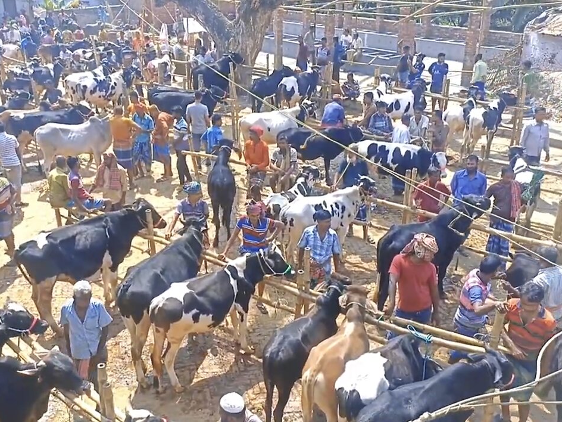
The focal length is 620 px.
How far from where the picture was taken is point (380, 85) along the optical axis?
1663 centimetres

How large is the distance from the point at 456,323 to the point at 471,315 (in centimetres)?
26

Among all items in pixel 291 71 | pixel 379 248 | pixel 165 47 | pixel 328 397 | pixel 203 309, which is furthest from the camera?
pixel 165 47

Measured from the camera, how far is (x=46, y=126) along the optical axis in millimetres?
12089

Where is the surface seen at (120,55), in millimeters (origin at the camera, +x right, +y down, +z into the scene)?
(-5574, -5411, 21233)

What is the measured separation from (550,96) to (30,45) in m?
18.8

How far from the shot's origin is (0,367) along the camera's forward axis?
5.18 metres

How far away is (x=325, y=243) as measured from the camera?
23.8 feet

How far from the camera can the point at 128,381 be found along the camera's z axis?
6967 mm

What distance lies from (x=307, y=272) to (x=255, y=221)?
1240mm

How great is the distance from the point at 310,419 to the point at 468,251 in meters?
4.91

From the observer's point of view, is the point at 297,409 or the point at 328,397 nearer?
the point at 328,397

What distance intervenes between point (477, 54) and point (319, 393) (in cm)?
1699

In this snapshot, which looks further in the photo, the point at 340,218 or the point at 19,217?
the point at 19,217

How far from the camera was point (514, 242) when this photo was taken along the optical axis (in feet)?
23.5

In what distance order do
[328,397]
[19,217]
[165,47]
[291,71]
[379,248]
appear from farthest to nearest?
[165,47] → [291,71] → [19,217] → [379,248] → [328,397]

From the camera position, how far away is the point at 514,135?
14.3m

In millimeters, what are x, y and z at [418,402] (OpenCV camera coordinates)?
(1065, 1486, 4889)

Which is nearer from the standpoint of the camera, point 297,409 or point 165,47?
point 297,409

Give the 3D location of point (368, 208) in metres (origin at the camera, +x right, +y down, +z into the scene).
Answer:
(1.38, -0.04, 9.95)

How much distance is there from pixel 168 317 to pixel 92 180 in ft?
24.8

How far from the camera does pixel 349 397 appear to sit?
5.04m

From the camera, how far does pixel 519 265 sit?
6.99 metres
